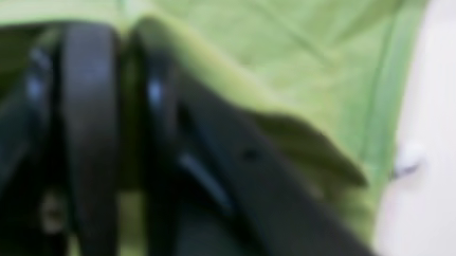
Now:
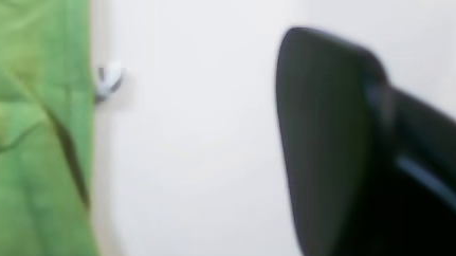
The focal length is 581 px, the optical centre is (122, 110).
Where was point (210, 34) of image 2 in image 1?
out of view
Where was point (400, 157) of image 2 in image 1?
on the gripper
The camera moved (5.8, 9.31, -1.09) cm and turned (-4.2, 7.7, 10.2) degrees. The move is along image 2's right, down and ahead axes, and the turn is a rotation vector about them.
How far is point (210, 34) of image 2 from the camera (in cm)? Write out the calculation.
Same point in image 1: out of view, so can't triangulate
Estimated depth ≈ 22.0 cm
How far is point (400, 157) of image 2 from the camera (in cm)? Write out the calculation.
Same point in image 1: it moves with the camera, so can't triangulate
Estimated depth ≈ 7.3 cm
